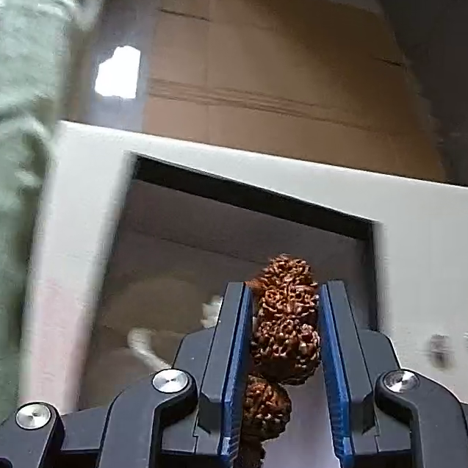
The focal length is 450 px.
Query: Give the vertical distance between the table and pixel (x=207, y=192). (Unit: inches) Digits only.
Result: 2.1
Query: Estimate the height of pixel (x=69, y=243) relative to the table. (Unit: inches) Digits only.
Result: 0.0
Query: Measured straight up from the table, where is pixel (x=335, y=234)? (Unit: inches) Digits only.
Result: 1.9
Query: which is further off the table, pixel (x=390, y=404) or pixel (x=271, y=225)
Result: pixel (x=390, y=404)
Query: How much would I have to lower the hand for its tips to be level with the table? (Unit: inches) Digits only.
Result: 2.9
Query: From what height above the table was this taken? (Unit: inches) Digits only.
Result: 7.5
